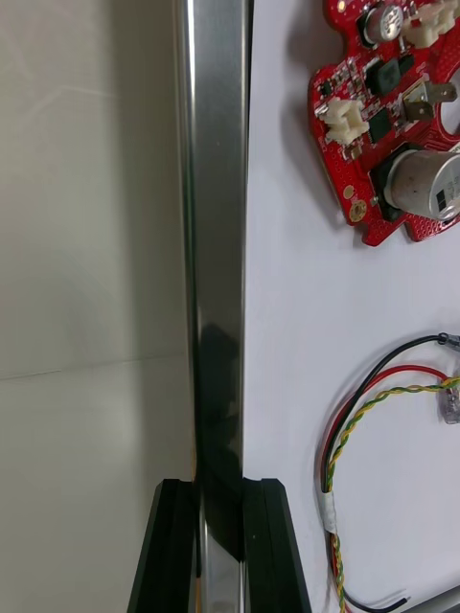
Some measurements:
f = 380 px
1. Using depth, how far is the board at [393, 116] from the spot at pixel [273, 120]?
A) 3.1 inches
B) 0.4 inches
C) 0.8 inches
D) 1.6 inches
D) 1.6 inches
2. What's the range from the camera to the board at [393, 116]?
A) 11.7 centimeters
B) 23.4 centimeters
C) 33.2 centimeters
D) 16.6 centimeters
A) 11.7 centimeters
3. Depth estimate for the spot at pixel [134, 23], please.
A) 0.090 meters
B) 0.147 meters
A) 0.090 meters
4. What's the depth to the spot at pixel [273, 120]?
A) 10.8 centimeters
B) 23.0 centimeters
A) 10.8 centimeters
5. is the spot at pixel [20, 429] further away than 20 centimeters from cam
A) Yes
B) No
B) No
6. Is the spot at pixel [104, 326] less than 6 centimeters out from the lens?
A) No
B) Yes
A) No
